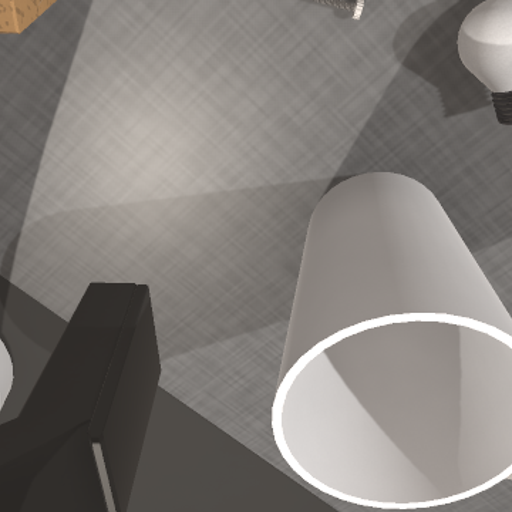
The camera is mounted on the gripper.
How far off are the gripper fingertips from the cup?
17.9 centimetres

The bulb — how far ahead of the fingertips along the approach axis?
15.4 centimetres

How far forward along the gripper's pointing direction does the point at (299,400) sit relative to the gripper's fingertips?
9.0 centimetres

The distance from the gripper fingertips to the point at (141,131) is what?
20.1 centimetres

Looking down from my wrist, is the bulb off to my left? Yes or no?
no

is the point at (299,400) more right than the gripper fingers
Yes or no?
no

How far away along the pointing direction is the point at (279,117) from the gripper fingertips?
18.0 centimetres

